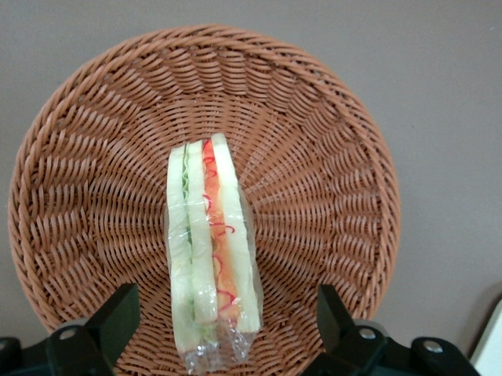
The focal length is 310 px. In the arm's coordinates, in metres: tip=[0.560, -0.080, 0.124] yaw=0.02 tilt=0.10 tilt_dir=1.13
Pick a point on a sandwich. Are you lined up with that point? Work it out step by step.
Sandwich: pixel (208, 258)
Where the gripper would land: (230, 287)
Error right in the picture ≈ -0.013 m
Error up in the picture ≈ 0.014 m
Picture right, in the arm's axes = (cos(yaw), sin(yaw)) = (cos(0.02), sin(0.02)) = (1.000, 0.020)
Picture up, in the arm's axes = (-sin(yaw), cos(yaw)) = (-0.020, 1.000)
Move = error right × picture right + error up × picture up = -0.013 × (1.000, 0.020) + 0.014 × (-0.020, 1.000) = (-0.013, 0.014) m
Target = tip + move = (0.560, -0.080) + (-0.013, 0.014) = (0.547, -0.066) m
Distance to move = √((-0.013)² + 0.014²) = 0.019 m
Lined up (within 0.02 m)? 0.019 < 0.02, so yes
